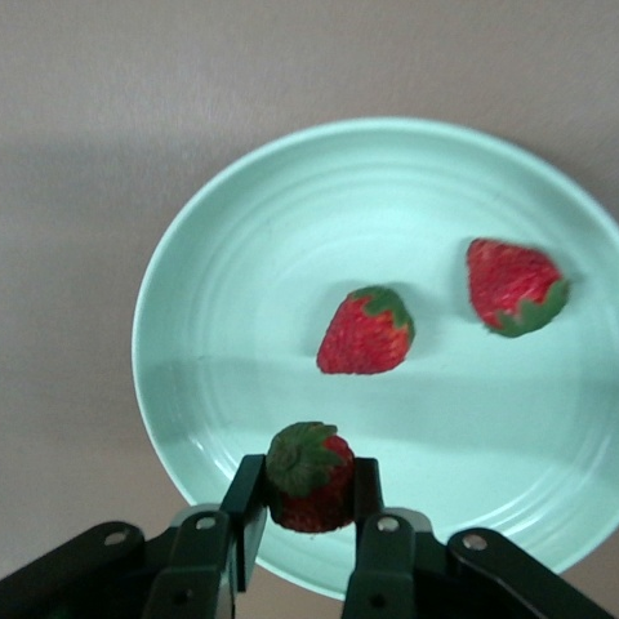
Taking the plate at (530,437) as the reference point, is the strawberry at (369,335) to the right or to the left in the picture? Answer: left
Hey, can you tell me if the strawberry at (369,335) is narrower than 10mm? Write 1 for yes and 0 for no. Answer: 0
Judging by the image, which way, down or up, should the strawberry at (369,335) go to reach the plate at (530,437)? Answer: down
